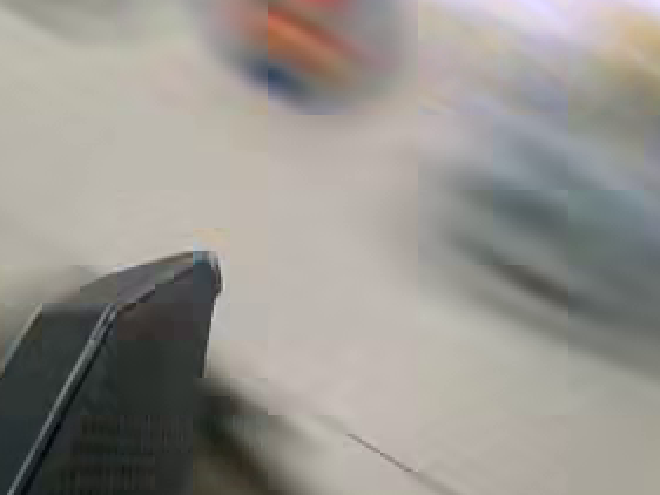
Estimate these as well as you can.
How far off is the spot at pixel 499,465 from whoever took this picture? Give it in cm.
40.4 cm
How far off is the spot at pixel 57,390 from whoever took this picture? Give it in cm.
7.0 cm
How far off is the spot at pixel 69,460 from whoever took this picture? Give it in cm.
6.8 cm
How far off is the spot at pixel 177,376 from whoever took this picture? Give it in cm.
9.1 cm
